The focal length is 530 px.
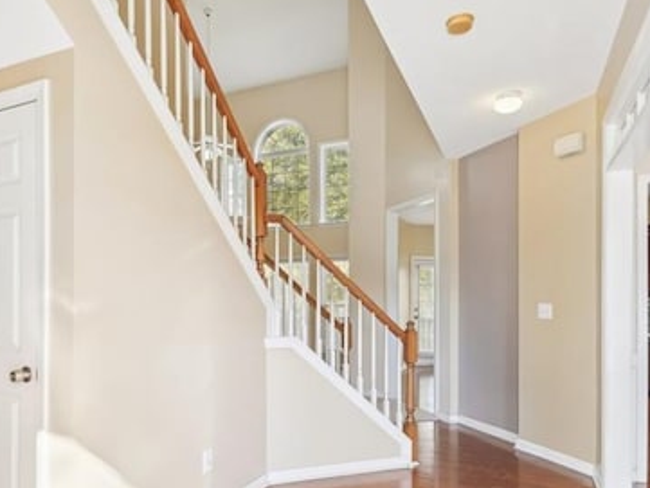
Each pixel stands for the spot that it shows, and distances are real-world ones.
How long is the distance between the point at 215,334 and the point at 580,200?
260 centimetres

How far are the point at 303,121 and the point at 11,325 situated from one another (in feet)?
21.4

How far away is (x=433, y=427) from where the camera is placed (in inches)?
191

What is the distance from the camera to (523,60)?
3.50 metres

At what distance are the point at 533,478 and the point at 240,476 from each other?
1.97 m

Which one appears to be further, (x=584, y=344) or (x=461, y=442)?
(x=461, y=442)

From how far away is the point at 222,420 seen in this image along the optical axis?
2808 millimetres

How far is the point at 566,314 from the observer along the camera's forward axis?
386cm

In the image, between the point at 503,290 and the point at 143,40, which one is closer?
the point at 143,40

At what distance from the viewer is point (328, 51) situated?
7.37m

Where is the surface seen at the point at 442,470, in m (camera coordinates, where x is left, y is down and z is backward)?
(-0.80, 1.58, -3.63)

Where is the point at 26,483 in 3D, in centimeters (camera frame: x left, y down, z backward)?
(112, 90, -182)

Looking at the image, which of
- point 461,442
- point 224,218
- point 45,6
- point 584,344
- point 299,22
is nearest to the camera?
point 45,6

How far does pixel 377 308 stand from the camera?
12.4 feet

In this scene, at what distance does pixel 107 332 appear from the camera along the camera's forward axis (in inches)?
78.8

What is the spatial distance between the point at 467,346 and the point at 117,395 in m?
3.75

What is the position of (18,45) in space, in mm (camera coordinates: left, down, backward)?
(1163, -743, -1992)

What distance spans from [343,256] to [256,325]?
13.9 ft

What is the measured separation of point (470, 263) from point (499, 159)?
38.0 inches

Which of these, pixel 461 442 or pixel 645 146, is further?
pixel 461 442

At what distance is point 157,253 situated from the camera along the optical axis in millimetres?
2357

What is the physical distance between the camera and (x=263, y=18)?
6380 mm

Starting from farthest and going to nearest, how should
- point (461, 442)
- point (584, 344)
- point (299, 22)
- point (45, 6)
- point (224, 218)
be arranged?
point (299, 22), point (461, 442), point (584, 344), point (224, 218), point (45, 6)
